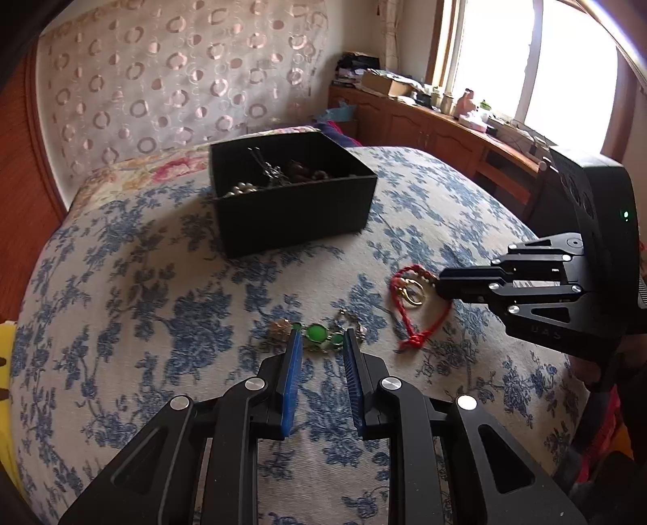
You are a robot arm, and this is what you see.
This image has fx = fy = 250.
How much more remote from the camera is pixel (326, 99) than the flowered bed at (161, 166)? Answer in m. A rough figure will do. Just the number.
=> 0.91
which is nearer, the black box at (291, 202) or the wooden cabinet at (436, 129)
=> black box
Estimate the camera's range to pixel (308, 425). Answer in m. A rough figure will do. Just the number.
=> 0.12
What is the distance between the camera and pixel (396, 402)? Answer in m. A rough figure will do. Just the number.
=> 0.07
